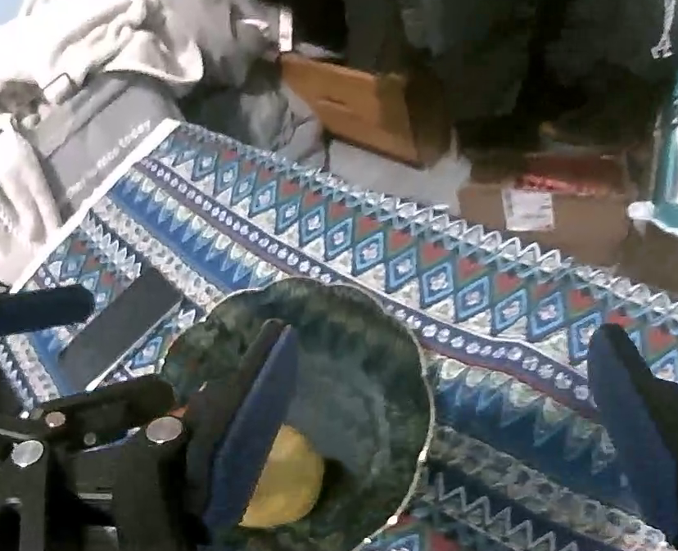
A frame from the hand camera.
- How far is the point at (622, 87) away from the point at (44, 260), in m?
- I'd say 0.764 meters.
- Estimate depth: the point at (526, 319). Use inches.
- Roughly 14.1 inches from the viewpoint.
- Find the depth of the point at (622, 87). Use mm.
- Depth: 518 millimeters.
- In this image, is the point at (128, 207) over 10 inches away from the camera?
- yes
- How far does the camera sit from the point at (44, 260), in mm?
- The camera is 576 millimeters from the point at (44, 260).
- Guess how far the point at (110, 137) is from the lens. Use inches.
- Roughly 25.0 inches.
